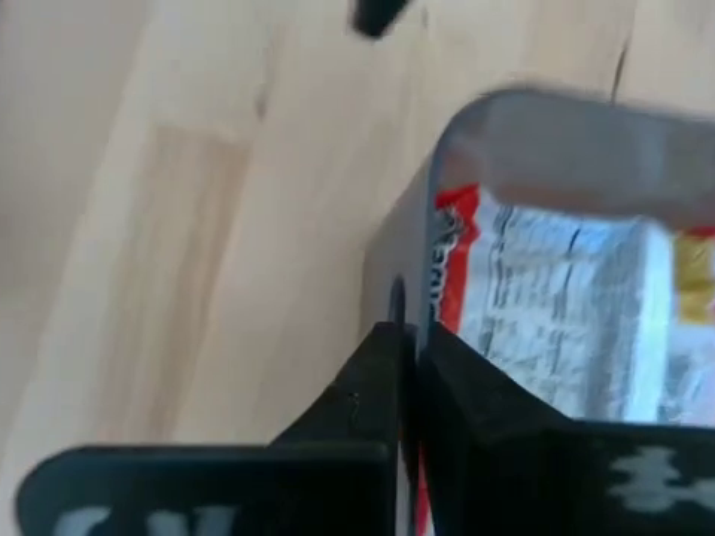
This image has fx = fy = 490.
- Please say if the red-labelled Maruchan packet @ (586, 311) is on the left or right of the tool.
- Right.
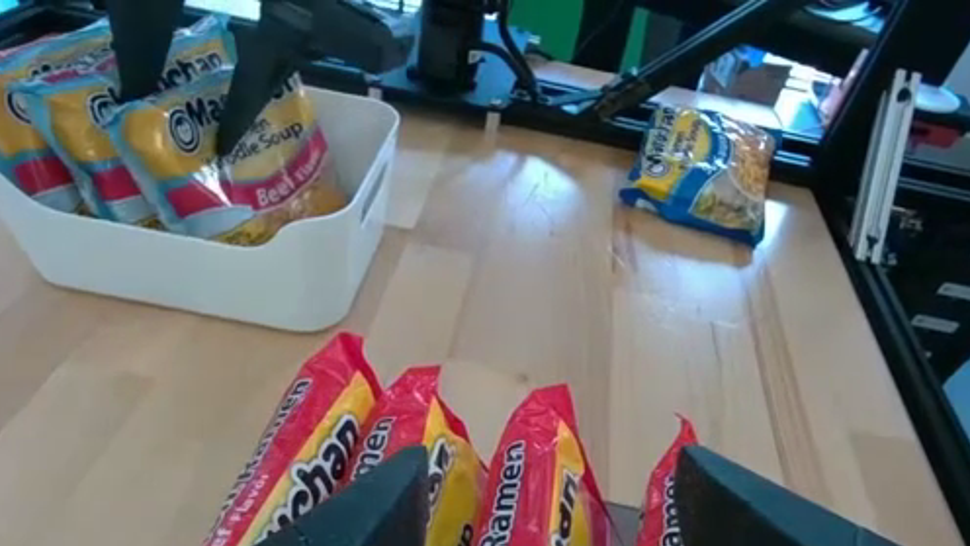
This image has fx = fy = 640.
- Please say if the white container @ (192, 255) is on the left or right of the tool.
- Left.
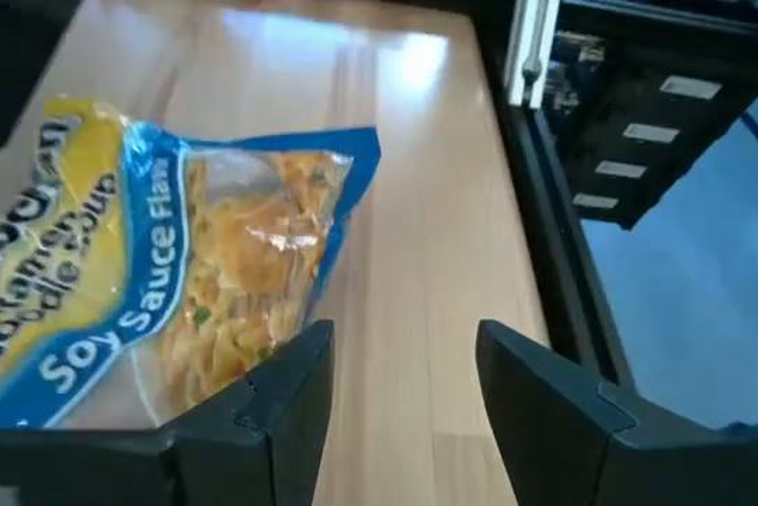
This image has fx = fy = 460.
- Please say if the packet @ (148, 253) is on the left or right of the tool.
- Left.
